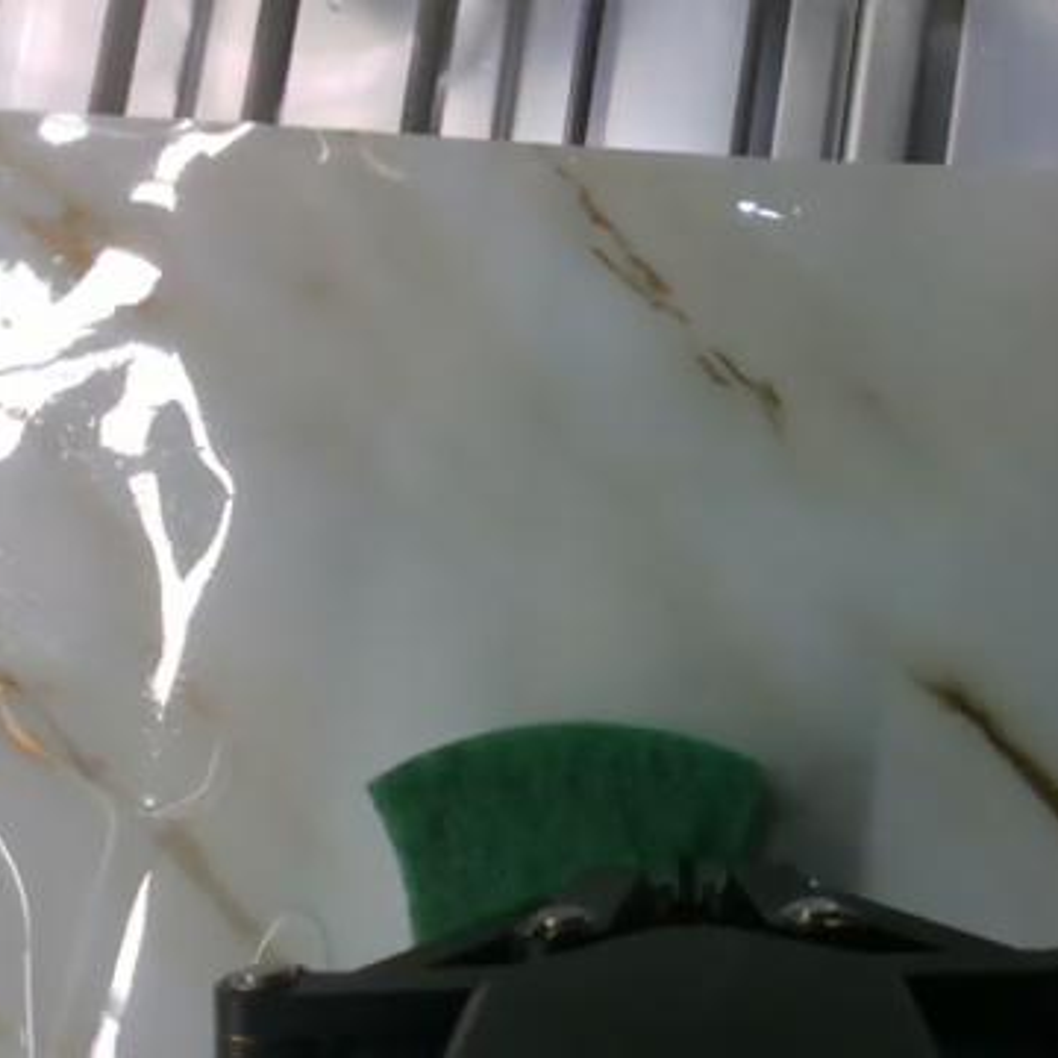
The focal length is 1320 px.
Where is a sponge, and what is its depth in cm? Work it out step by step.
Location: (530, 806)
Endpoints: (399, 852), (752, 761)
Size in pixels = sqrt((752 - 399)**2 + (852 - 761)**2) = 365 px
Real size ~ 7.2 cm
Distance = focal length * real size / size in pixels = 1320 * 7.2 / 365 = 26.0 cm
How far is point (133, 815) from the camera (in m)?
0.307
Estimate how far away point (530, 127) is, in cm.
31.6
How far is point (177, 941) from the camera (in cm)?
30.2
